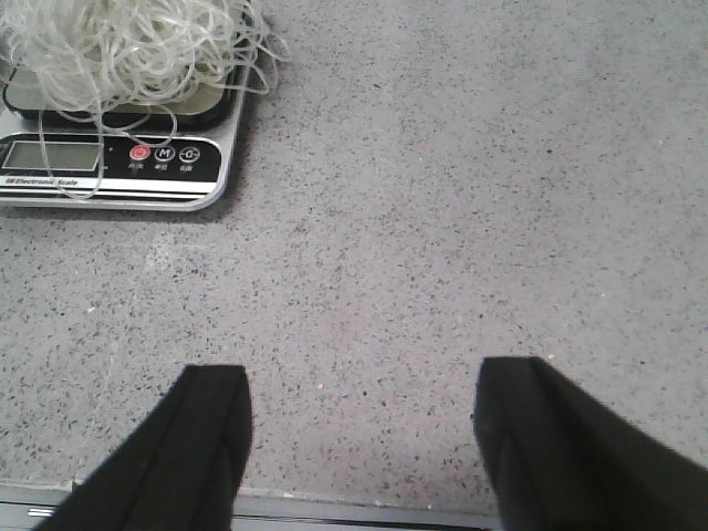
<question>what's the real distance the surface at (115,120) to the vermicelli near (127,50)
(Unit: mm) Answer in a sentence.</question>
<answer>Taking depth into account, the surface at (115,120) and the vermicelli near (127,50) are 44 millimeters apart.</answer>
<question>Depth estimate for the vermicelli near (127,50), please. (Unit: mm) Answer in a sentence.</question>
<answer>In camera coordinates, the vermicelli near (127,50) has a depth of 304 millimeters.</answer>
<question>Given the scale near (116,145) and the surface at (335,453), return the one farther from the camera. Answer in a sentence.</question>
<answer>Of the two, the scale near (116,145) and the surface at (335,453), the farther is the scale near (116,145).</answer>
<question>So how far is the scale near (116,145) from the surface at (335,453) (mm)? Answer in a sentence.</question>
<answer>The scale near (116,145) and the surface at (335,453) sit about 218 millimeters from each other.</answer>
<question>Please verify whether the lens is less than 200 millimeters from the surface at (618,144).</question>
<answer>Nope.</answer>
